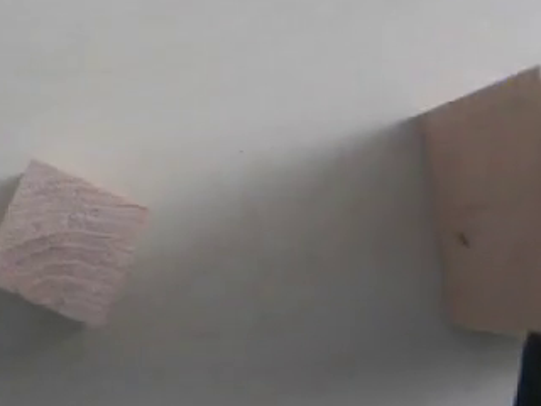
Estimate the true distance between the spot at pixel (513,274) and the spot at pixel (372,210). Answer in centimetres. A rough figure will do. Around 6cm
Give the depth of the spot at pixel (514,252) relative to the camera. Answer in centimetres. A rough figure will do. Around 26cm
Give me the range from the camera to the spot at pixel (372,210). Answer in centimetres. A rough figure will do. Around 30cm
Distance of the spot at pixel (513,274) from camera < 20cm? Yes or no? No
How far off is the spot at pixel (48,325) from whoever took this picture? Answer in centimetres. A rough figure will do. Around 27cm
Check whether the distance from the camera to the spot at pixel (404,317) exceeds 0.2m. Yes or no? Yes
